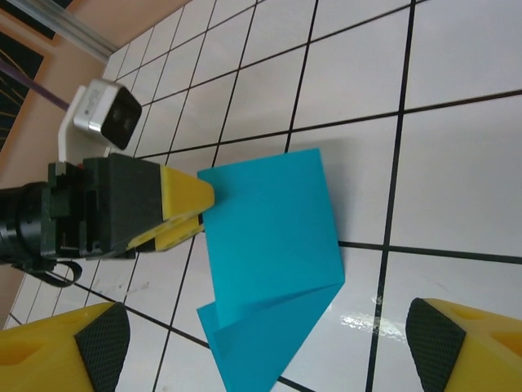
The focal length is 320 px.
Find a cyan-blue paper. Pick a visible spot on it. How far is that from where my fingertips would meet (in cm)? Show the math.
Where the fingertips would meet: at (267, 318), depth ≈ 9.3 cm
Cyan-blue paper: at (274, 253), depth ≈ 22.6 cm
Ahead = object depth - fingertip depth = 22.6 - 9.3 = 13.3 cm
Right of the fingertips ≈ 0.8 cm
Down from the fingertips ≈ 0.3 cm
Straight-line distance = sqrt(ahead^2 + right^2 + down^2) = sqrt(13.3^2 + 0.8^2 + 0.3^2) = 13.3 cm
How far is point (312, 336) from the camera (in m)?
0.22
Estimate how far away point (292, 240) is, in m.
0.23
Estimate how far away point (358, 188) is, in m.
0.24
